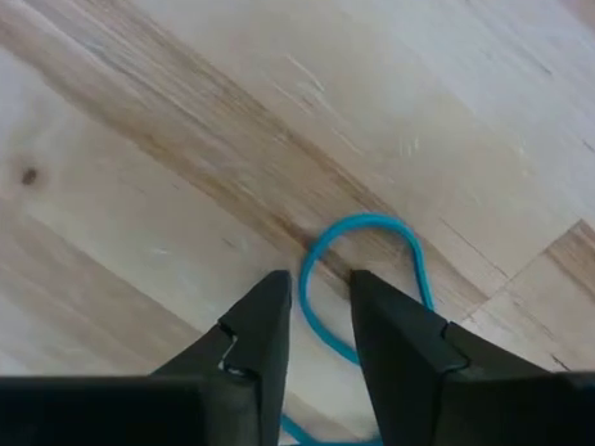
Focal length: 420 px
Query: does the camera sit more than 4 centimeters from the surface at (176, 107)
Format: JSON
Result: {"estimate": true}
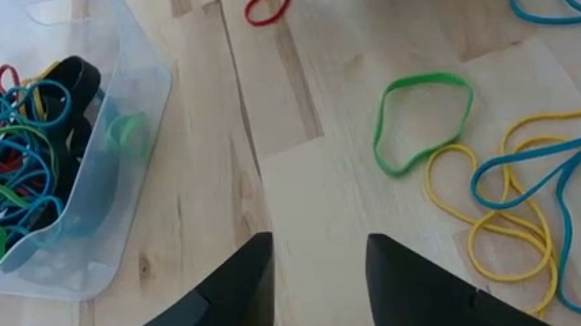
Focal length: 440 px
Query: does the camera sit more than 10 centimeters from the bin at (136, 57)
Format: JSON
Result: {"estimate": true}
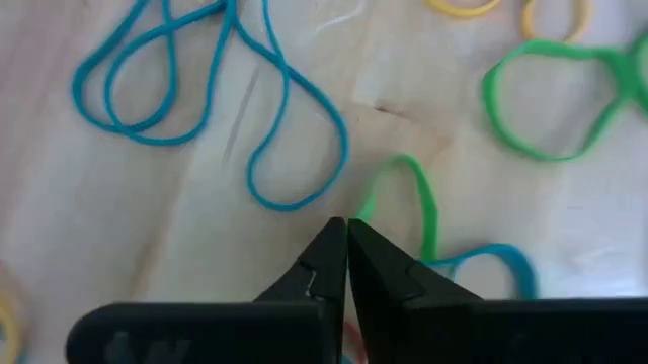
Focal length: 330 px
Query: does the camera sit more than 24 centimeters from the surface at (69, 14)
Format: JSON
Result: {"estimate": false}
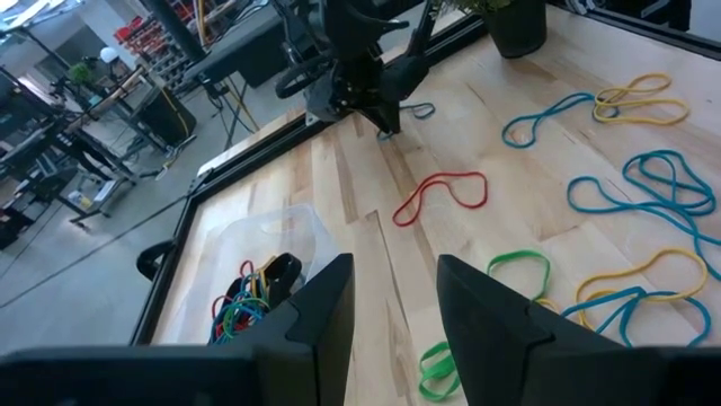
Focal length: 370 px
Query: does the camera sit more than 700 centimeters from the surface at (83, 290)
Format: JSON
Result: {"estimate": false}
